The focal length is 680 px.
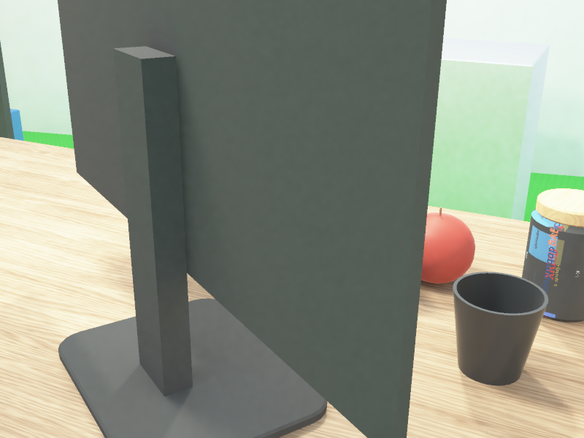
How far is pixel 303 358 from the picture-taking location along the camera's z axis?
0.398 meters

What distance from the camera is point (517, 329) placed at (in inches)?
21.99

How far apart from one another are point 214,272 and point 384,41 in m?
0.247

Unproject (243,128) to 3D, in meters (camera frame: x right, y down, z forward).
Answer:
(-0.029, -0.054, 0.406)

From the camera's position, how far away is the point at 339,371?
0.367 metres

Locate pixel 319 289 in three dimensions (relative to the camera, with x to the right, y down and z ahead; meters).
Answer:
(0.015, 0.038, 0.368)

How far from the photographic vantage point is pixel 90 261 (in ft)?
2.654

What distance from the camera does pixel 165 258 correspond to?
51.3 centimetres

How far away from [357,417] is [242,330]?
11.85 inches

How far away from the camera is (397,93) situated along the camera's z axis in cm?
28.5

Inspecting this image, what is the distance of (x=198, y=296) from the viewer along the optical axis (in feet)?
2.401

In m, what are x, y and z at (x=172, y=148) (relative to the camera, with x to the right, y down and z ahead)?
(-0.085, -0.050, 0.486)

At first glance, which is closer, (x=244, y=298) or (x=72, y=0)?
(x=244, y=298)

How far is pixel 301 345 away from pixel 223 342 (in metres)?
0.246

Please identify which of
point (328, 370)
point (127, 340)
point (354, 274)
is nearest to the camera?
point (354, 274)

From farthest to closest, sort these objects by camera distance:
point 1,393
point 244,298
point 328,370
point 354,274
point 1,393
point 244,298
point 328,370
point 354,274

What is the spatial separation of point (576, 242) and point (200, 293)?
0.385 meters

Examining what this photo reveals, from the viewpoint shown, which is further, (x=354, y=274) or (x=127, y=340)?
(x=127, y=340)

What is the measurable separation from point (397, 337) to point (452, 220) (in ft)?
1.470

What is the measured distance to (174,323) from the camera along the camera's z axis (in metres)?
0.536

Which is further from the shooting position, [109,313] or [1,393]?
[109,313]

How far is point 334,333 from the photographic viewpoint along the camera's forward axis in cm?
36.4

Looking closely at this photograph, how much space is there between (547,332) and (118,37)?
1.590 feet
